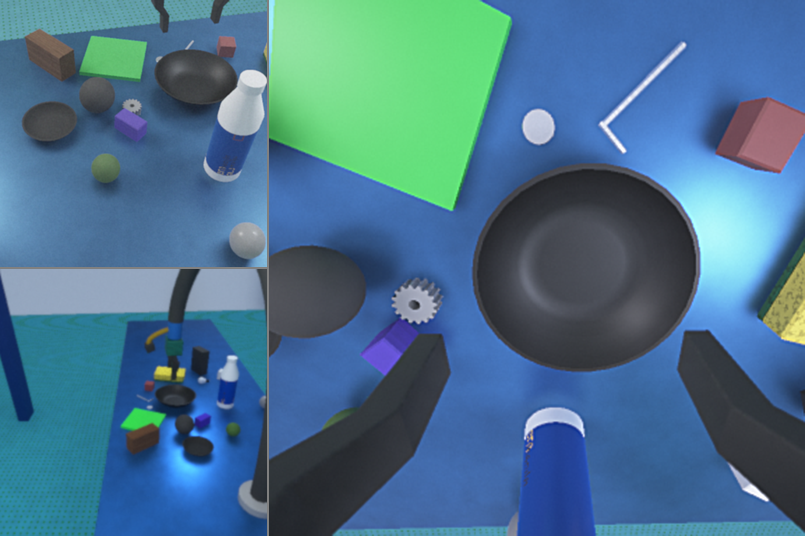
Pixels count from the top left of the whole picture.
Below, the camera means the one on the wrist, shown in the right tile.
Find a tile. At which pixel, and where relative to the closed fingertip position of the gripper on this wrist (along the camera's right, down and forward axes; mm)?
(385, 87), offset (-90, -125, 73)

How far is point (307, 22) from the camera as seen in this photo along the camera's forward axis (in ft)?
0.528

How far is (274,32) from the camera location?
0.536 feet

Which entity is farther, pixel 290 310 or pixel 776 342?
pixel 776 342

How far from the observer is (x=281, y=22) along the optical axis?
0.162 meters

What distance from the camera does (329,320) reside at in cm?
18.5

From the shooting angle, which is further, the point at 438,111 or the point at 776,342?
the point at 776,342

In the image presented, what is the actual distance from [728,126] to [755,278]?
0.367ft

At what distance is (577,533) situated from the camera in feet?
0.609

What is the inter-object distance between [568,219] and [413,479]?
0.306 m

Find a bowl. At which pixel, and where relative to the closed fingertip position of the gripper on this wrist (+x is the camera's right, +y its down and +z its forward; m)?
[586,267], offset (0.027, -0.028, 0.114)

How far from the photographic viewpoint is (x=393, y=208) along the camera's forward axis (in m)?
0.205

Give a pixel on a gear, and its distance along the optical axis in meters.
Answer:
(420, 294), 0.215 meters

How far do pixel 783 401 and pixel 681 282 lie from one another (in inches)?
7.35

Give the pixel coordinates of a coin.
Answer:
(538, 126)

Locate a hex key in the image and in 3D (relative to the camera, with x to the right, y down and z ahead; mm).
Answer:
(633,95), at (56, -99, 169)

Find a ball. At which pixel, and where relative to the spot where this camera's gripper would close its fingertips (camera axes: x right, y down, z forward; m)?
[306, 292], offset (-0.133, -0.014, 0.076)

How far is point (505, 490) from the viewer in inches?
12.55

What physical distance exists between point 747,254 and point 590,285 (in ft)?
0.376

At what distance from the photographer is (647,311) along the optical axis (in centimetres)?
20.9

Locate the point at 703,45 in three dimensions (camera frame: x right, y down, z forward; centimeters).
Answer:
(9.3, -12.3, 16.0)

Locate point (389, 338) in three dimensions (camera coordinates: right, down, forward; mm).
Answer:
(-99, 48, 216)
